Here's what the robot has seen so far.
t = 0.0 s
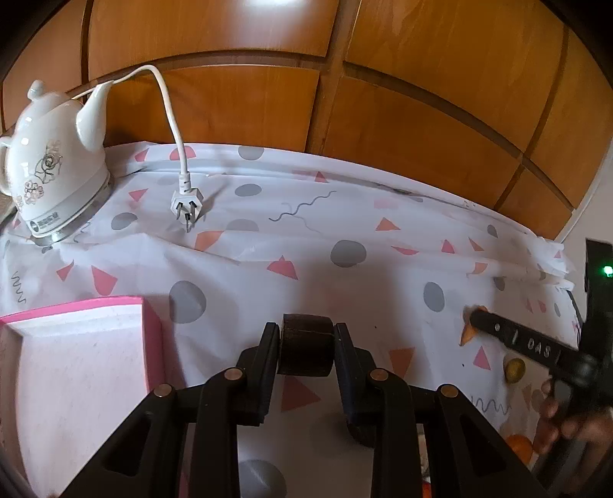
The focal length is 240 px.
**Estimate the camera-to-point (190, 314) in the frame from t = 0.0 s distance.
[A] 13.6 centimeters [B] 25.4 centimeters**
A

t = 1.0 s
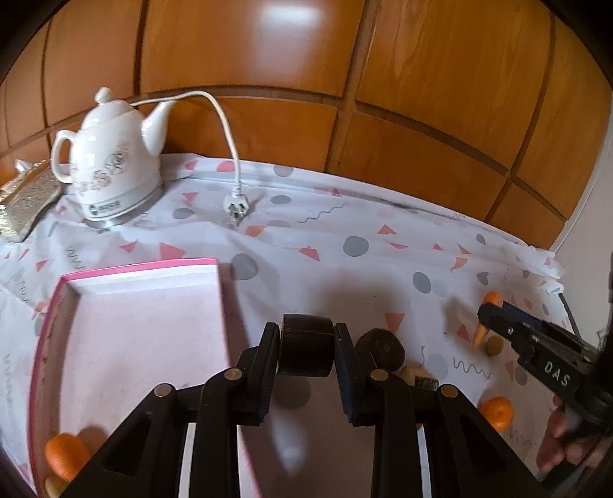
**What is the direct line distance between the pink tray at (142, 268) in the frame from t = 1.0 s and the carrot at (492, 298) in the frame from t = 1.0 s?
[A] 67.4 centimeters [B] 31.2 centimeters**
B

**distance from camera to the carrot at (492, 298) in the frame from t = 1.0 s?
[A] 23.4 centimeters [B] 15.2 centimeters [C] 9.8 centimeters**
B

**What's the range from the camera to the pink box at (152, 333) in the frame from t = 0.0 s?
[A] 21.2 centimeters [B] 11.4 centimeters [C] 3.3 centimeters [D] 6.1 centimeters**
B

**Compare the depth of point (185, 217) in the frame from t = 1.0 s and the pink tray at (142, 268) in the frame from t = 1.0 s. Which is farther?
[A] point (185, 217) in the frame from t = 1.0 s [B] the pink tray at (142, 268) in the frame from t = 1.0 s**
A

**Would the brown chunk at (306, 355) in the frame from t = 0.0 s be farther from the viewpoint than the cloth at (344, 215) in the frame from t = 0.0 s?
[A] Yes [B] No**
B

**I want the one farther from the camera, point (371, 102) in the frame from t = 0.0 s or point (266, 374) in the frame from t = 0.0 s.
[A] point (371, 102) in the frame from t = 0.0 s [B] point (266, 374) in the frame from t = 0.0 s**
A

